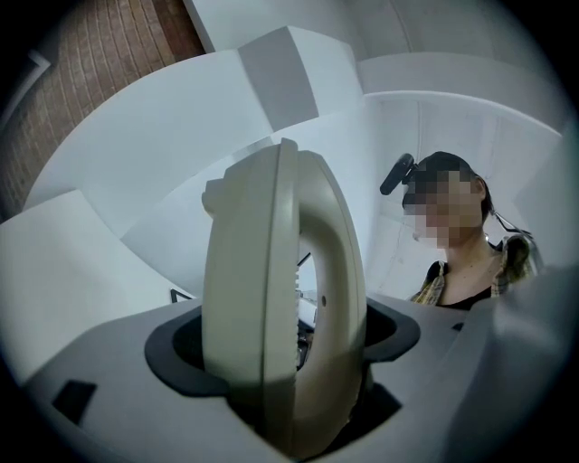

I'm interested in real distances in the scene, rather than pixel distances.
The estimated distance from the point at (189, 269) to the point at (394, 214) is 264.5 centimetres.
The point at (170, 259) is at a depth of 57.9 centimetres.
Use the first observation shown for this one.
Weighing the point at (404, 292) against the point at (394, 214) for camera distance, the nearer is the point at (394, 214).
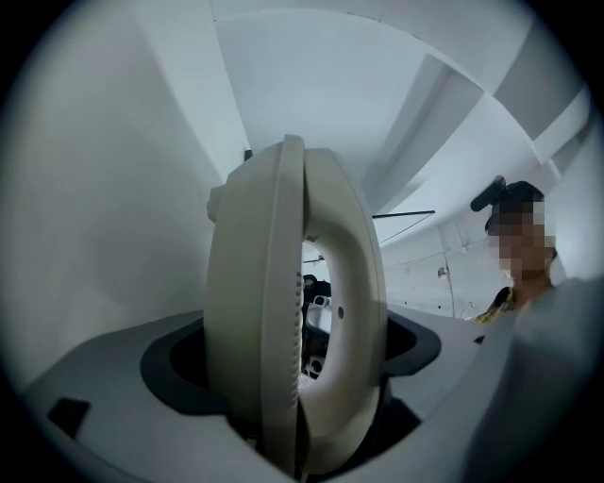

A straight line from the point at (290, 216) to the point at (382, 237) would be 122.6 centimetres long.
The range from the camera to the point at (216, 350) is 5.2 centimetres.
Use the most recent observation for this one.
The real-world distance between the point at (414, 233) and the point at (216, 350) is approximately 289.3 centimetres.
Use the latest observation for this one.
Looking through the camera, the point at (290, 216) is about 6.8 centimetres away.
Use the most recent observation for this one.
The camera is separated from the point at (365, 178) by 81.7 centimetres.
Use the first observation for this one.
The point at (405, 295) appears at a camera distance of 277.2 centimetres.
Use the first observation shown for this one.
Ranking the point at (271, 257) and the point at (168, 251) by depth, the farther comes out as the point at (168, 251).
